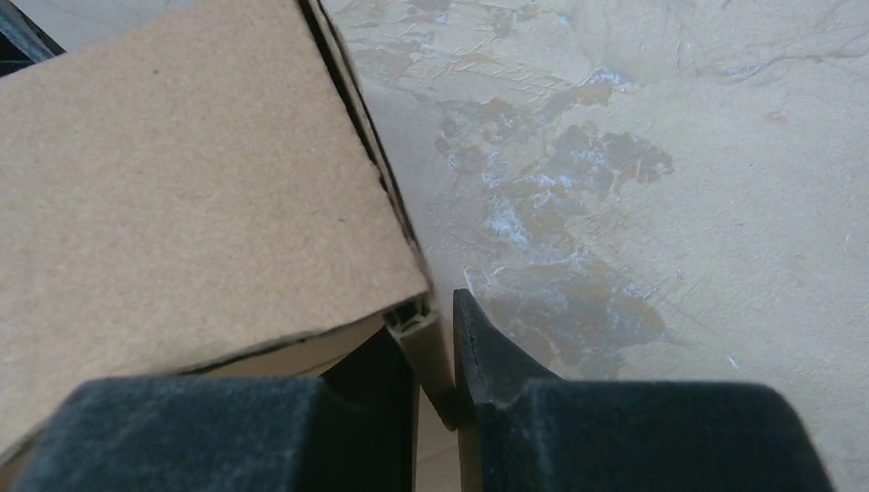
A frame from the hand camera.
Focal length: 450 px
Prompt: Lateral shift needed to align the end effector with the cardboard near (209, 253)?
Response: Best guess: 46 millimeters left.

